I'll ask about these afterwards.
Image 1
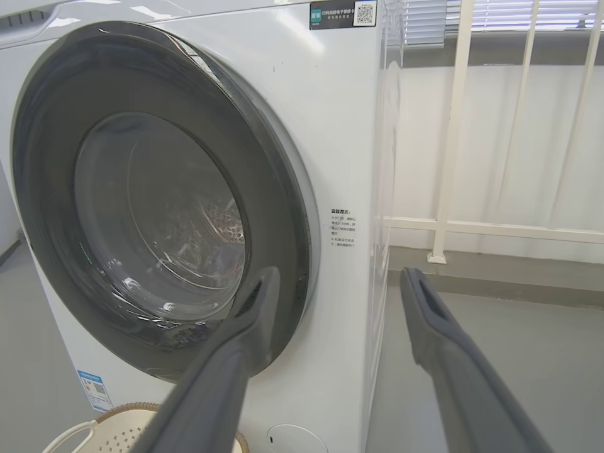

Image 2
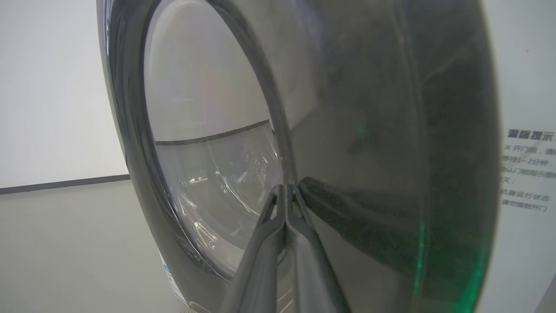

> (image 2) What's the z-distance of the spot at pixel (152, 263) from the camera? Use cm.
66.7
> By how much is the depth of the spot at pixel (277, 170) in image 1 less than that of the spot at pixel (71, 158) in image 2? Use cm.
90.6
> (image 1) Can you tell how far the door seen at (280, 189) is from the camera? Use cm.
31.8
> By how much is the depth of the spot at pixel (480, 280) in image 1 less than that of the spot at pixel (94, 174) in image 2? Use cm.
31.2
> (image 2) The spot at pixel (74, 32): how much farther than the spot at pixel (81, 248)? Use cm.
30.6
